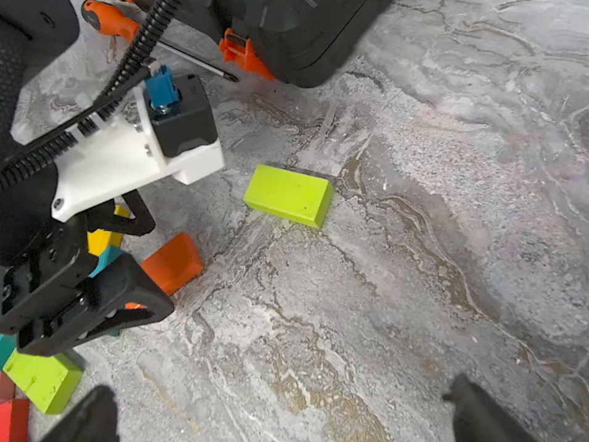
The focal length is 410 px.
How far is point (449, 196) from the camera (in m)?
0.27
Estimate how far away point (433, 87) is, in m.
0.31
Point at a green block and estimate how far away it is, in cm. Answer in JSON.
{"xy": [291, 195], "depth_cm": 29.2}
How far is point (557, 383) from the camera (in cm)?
20.7
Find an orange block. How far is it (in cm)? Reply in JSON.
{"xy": [172, 267], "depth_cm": 30.2}
